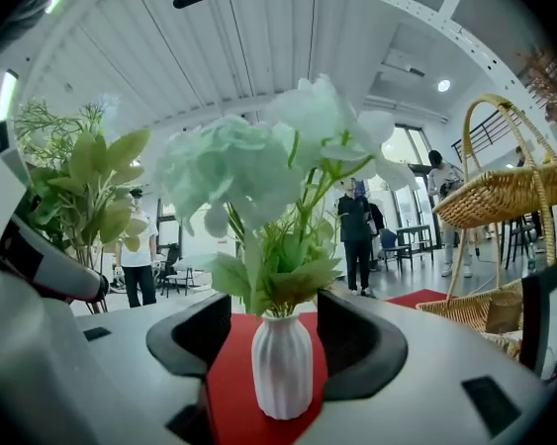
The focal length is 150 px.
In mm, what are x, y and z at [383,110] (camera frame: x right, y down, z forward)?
(3264, -3433, 3415)

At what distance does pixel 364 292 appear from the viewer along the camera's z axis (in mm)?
1844

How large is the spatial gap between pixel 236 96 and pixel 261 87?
0.357 m

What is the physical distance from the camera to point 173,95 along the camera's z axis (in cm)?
135.1

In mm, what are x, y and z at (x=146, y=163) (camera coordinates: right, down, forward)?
(-2879, -1290, 2493)

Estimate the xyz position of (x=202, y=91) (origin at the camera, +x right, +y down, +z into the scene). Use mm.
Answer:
(-979, -1710, 1429)

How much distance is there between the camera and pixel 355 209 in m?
1.819

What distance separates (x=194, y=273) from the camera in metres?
2.915

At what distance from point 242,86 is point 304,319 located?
2.348m

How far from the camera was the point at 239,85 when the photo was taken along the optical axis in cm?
146.4

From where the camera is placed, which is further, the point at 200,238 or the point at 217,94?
the point at 200,238

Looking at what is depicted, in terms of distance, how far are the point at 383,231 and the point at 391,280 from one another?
930 millimetres

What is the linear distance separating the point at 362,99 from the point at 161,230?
5216mm

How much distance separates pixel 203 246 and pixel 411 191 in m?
5.692

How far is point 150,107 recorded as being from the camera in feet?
4.564

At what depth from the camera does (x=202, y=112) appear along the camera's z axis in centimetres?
165.0

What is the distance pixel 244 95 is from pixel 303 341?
2.407 metres

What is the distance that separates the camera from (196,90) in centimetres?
138.7

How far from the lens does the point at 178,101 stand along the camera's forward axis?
1468 millimetres
